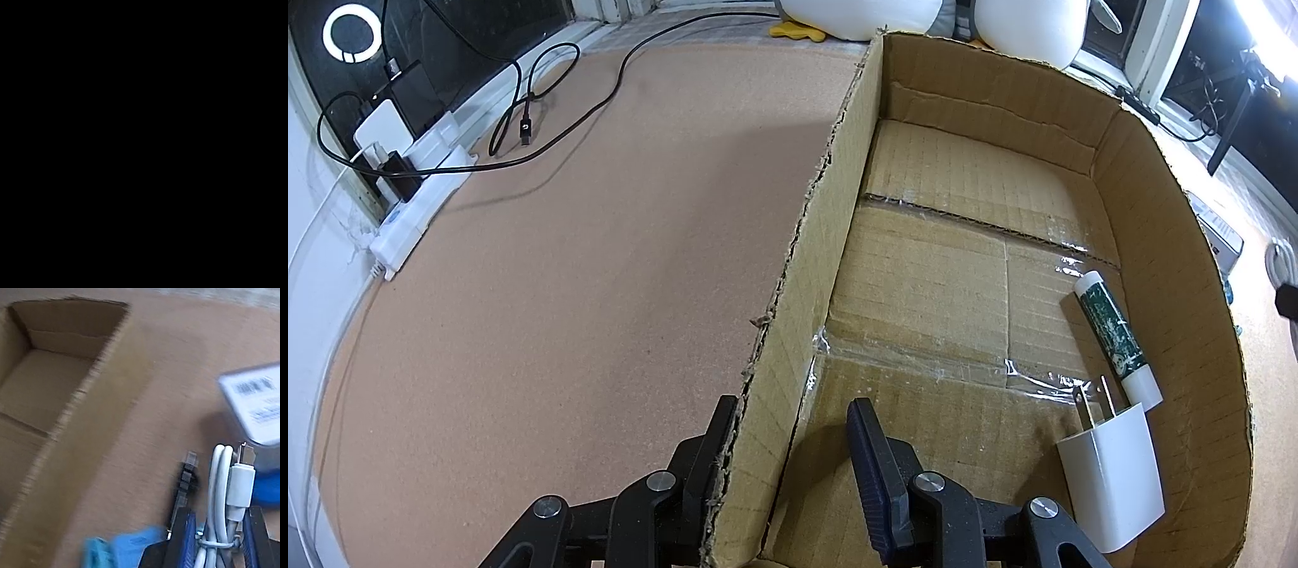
The depth of the black pen at pixel [185, 488] is 19.1 cm.
The depth of the spot at pixel [257, 552] is 8.7 cm.
The depth of the spot at pixel [172, 547] is 9.4 cm.
